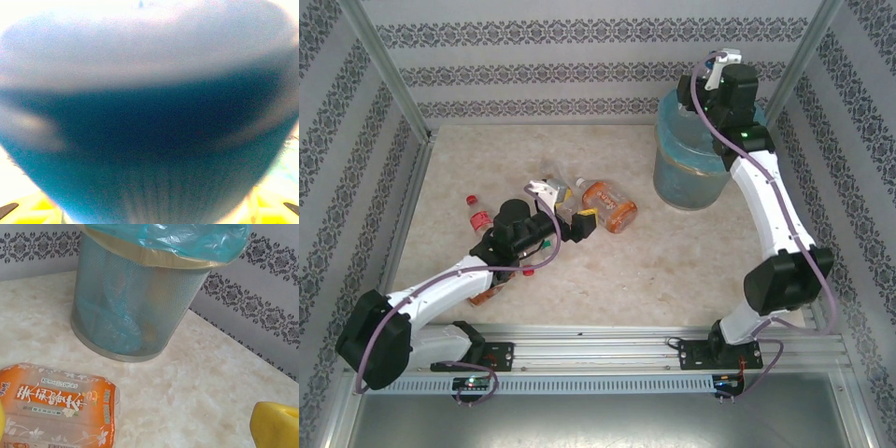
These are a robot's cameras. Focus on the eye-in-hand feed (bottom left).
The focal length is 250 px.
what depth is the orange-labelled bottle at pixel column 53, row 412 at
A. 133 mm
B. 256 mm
B
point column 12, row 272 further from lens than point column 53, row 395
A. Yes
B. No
A
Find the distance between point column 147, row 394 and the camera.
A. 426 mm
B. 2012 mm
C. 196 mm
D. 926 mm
A
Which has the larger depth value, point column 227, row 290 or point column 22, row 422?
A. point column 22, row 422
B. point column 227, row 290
B
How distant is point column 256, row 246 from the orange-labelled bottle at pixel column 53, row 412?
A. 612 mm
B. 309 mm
A
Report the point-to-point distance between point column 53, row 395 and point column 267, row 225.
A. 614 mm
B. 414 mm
A
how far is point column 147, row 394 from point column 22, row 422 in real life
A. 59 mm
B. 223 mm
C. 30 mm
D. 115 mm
B
